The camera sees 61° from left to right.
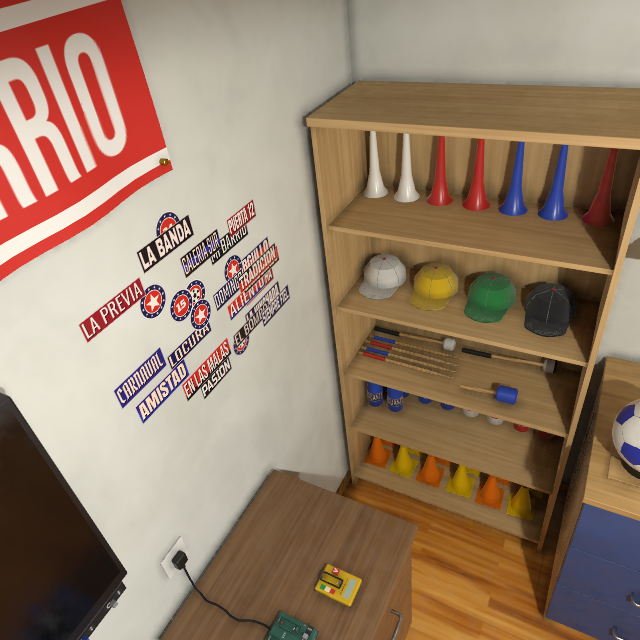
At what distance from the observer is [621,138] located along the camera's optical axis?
117.0cm

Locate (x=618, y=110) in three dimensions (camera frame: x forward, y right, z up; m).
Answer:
(1.295, 0.718, 0.504)

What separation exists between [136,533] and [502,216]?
135.2 cm

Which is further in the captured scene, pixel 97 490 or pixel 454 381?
pixel 454 381

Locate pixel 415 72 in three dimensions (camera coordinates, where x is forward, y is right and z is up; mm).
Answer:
(1656, 294, 762)

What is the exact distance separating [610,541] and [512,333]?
0.663 metres

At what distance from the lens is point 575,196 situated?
1.634m

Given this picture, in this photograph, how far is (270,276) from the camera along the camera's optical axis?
1.573 meters

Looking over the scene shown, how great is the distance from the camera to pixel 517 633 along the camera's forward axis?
2.011 meters

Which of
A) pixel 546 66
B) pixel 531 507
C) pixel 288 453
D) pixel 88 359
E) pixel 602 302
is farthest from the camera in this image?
pixel 531 507

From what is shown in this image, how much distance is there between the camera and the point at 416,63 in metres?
1.639

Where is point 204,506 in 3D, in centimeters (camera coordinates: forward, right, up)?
(152.4, -32.7, -52.8)

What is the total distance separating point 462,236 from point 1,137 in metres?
1.197

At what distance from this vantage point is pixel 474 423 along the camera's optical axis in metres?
2.280

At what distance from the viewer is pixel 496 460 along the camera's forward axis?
2126 mm

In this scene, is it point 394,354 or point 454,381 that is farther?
point 394,354

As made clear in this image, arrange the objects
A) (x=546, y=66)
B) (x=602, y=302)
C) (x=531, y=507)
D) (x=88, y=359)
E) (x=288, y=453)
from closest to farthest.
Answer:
1. (x=88, y=359)
2. (x=546, y=66)
3. (x=602, y=302)
4. (x=288, y=453)
5. (x=531, y=507)

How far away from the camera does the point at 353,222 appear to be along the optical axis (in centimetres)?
173.1

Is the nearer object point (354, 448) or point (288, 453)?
point (288, 453)

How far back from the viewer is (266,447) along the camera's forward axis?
5.854 feet

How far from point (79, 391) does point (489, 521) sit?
1.855 m

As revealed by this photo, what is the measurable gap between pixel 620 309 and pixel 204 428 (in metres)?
1.405

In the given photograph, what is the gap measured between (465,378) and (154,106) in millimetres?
1467
